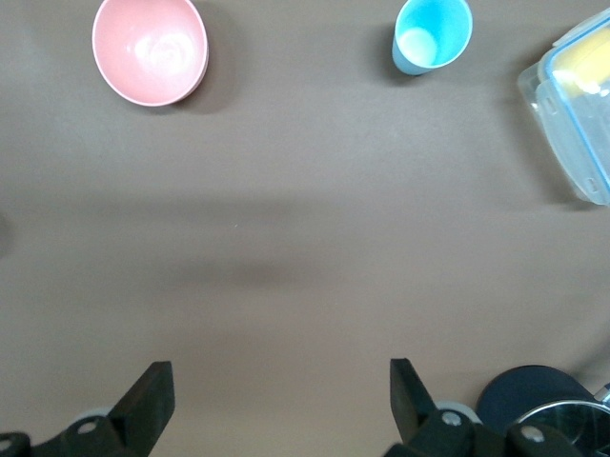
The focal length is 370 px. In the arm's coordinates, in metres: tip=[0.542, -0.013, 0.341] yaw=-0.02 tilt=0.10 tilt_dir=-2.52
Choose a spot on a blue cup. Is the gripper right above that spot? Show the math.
Blue cup: pixel (433, 30)
Going straight down, the gripper lands at: (317, 229)
Error right in the image ≈ 0.140 m
Error up in the image ≈ 0.243 m
Image right, in the arm's axes = (cos(yaw), sin(yaw)) = (cos(-0.02), sin(-0.02)) = (1.000, -0.020)
Image up, in the arm's axes = (-sin(yaw), cos(yaw)) = (0.020, 1.000)
Move = error right * image right + error up * image up = 0.140 * (1.000, -0.020) + 0.243 * (0.020, 1.000) = (0.145, 0.240) m
Target = tip + move = (0.542, -0.013) + (0.145, 0.240) = (0.687, 0.227) m
Length of the move = sqrt(0.145^2 + 0.240^2) = 0.280 m
Lined up (within 0.02 m)? 0.280 >= 0.02, so no
